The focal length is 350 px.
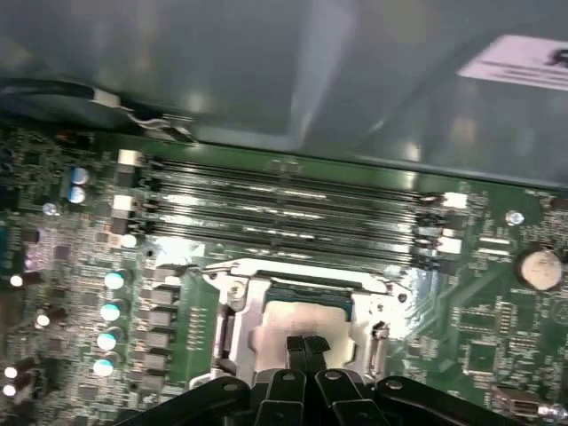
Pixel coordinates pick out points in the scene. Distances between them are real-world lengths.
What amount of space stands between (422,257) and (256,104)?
0.362 ft

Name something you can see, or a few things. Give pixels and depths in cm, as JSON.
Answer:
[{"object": "cpu cover", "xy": [377, 342], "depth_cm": 16.9}]

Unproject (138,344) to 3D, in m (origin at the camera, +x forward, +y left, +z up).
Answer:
(0.170, 0.070, -0.062)

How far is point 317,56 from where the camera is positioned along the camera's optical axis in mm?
77

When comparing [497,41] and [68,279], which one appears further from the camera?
[68,279]

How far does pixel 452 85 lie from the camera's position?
0.079 metres

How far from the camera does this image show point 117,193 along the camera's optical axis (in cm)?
15.5

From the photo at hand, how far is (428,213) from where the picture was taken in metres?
0.169

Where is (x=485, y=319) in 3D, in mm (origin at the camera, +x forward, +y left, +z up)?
(176, -103, -52)

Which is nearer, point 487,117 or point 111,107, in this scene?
point 487,117

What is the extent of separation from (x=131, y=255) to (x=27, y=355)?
0.071 meters

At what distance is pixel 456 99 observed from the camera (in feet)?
0.283

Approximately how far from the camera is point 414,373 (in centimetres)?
17.5

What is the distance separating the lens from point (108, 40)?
0.086m

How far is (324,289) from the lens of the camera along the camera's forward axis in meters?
0.169

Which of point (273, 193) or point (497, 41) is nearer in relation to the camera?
point (497, 41)

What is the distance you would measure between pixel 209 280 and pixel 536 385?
0.174 meters

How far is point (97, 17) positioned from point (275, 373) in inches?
4.31
